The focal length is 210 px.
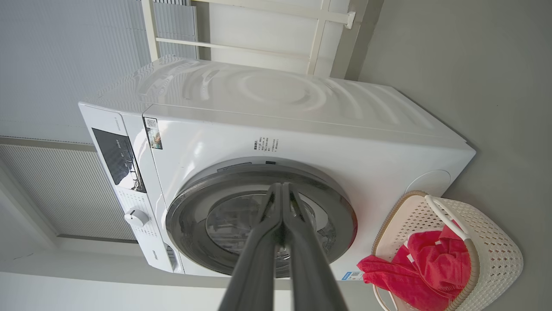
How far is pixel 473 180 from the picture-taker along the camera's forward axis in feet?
1.545

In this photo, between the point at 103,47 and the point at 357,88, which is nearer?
the point at 357,88

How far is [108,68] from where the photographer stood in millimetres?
1168

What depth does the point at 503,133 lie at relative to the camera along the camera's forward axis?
0.412m

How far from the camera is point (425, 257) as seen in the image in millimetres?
456

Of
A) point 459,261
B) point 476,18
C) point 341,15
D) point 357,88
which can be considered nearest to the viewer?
point 459,261

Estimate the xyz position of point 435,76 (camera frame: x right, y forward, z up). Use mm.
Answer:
(463, 602, 278)

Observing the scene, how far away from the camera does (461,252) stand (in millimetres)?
404

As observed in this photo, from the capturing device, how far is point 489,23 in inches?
17.47

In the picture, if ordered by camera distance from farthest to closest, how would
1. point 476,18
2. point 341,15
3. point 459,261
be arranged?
1. point 341,15
2. point 476,18
3. point 459,261

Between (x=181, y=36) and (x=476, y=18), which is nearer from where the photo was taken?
(x=476, y=18)

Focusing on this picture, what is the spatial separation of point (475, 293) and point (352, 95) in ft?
1.751

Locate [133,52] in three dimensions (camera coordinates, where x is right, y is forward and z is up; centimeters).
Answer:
(-76.9, 113.2, 64.9)

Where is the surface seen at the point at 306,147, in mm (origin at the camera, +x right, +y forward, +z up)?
(62, 429, 51)

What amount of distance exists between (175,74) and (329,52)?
94.8 cm

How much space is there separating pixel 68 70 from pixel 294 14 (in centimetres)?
128.9

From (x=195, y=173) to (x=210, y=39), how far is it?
3.297 feet

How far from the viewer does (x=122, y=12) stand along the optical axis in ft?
3.361

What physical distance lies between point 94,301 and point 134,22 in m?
1.884

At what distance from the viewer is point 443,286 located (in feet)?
1.361

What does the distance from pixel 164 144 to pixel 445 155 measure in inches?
23.23

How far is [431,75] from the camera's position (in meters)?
0.618

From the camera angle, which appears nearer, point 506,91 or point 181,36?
point 506,91
